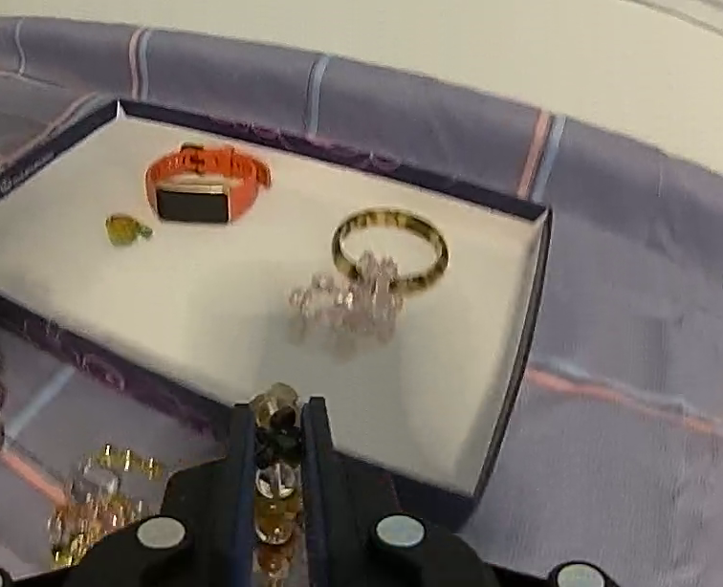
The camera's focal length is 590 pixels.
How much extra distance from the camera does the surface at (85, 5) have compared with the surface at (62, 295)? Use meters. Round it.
About 0.19 m
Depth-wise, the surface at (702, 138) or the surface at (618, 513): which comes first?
The surface at (618, 513)
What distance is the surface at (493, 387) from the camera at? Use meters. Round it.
About 0.26 m
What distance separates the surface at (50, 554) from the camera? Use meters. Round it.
About 0.18 m
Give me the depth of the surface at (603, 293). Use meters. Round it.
About 0.31 m
